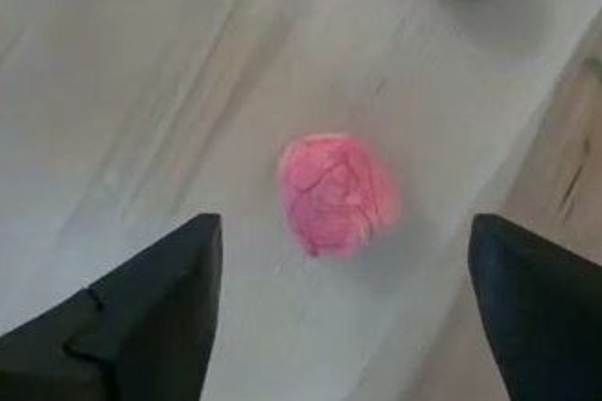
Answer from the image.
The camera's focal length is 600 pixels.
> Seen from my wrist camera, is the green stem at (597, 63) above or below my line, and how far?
0.9 inches up
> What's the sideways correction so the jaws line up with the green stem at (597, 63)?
2.5 inches to the right
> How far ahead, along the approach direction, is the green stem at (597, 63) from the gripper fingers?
2.0 inches
